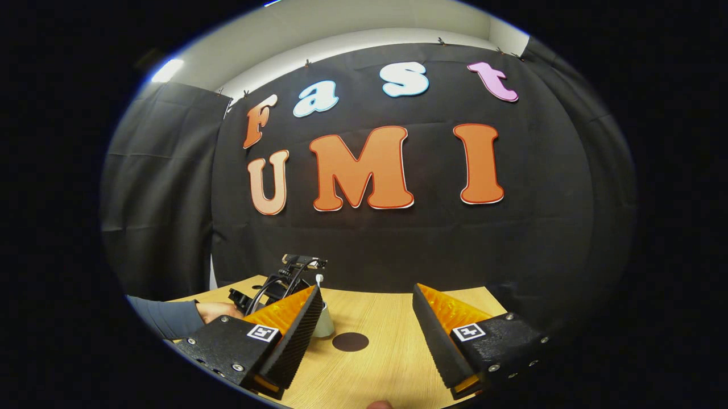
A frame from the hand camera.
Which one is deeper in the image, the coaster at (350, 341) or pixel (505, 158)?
Pixel (505, 158).
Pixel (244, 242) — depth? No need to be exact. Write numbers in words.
Seven hundred seventy-two millimetres.
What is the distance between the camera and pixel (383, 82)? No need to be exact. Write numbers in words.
Five hundred twenty-five millimetres.
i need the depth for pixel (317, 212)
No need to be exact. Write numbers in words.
Six hundred thirty-one millimetres.
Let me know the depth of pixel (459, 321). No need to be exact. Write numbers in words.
Seventy-nine millimetres.
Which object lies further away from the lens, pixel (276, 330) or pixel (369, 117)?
Pixel (369, 117).
